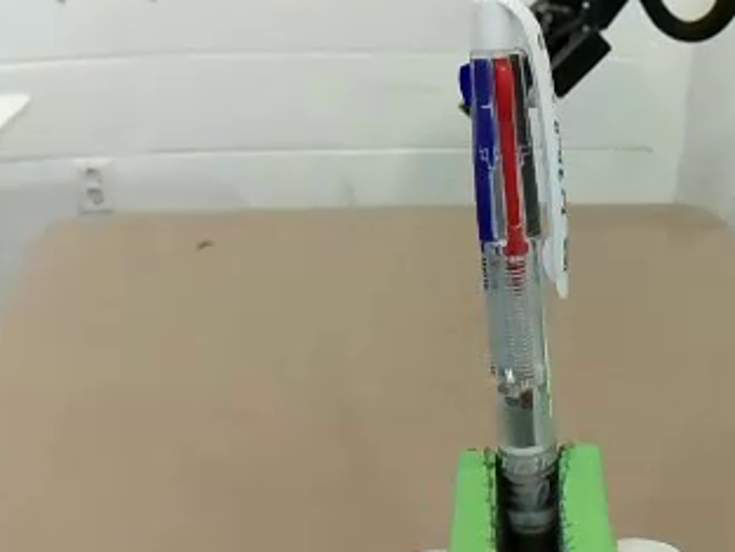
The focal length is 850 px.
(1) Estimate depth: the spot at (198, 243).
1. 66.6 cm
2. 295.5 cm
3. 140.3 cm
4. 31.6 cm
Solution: 1
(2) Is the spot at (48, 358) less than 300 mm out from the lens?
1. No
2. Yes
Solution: 1
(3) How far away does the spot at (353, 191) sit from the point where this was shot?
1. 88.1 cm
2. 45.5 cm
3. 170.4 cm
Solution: 3
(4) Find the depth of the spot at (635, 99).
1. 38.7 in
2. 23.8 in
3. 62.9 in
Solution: 3
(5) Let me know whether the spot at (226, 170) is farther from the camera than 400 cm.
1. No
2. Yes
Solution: 1
